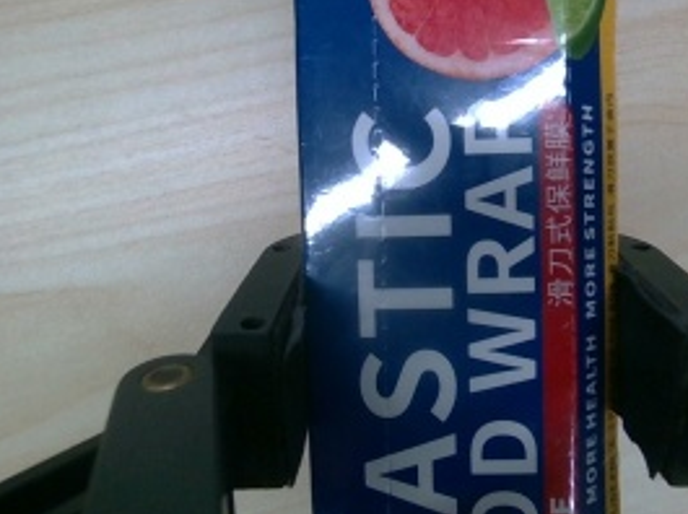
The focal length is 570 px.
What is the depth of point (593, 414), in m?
0.072
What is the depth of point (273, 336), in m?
0.067
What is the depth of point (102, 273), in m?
0.131
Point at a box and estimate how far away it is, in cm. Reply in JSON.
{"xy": [453, 19], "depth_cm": 7.1}
